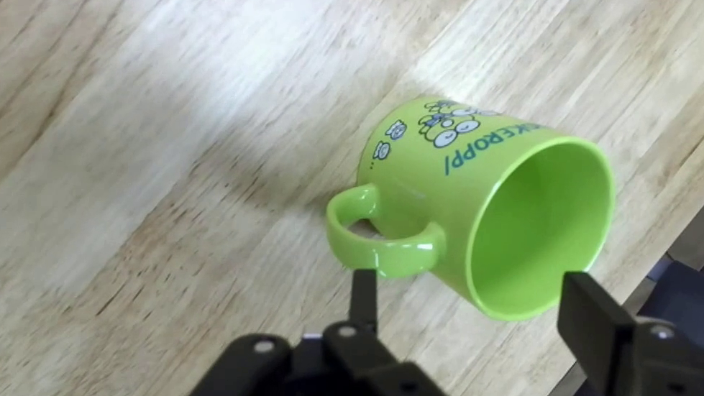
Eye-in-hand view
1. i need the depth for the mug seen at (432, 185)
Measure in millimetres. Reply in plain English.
The camera sees the mug seen at (432, 185) at a depth of 221 mm.
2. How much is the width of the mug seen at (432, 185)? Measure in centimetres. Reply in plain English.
The true width of the mug seen at (432, 185) is 7.8 cm.
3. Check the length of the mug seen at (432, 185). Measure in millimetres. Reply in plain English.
The physical length of the mug seen at (432, 185) comes to roughly 123 mm.
